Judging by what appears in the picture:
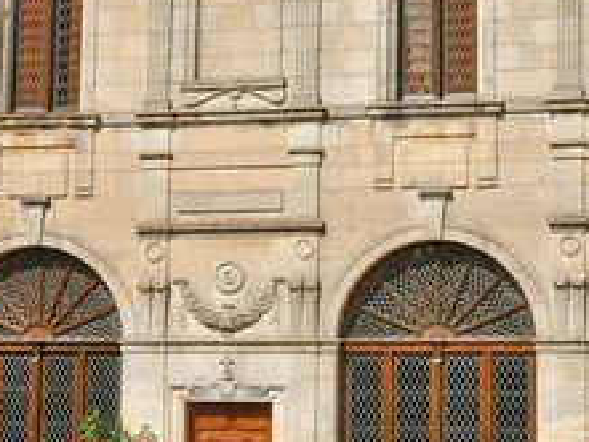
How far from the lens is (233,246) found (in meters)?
17.5

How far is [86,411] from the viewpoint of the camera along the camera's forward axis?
17.9m

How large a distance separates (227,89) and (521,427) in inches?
179

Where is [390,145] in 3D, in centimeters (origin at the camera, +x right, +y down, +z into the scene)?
(97, -77, 1726)

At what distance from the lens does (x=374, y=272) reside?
17273mm

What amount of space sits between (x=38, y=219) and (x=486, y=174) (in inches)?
185

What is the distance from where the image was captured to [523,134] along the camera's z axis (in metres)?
17.0

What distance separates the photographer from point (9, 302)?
1821cm

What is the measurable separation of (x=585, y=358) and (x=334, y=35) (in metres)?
4.14

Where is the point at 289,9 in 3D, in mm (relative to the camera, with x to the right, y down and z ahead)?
(-55, -2188, 17670)

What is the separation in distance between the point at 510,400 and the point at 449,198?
2.08 meters

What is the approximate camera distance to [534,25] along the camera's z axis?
17074 mm

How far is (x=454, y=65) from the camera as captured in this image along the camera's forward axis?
57.2 ft

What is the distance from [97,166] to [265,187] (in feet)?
6.01

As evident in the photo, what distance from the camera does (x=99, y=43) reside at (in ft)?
59.5

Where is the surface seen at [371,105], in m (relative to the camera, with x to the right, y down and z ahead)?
(0.78, -1.17, 17.34)

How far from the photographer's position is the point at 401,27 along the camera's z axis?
1756 centimetres

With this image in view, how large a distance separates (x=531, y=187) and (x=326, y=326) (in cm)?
247
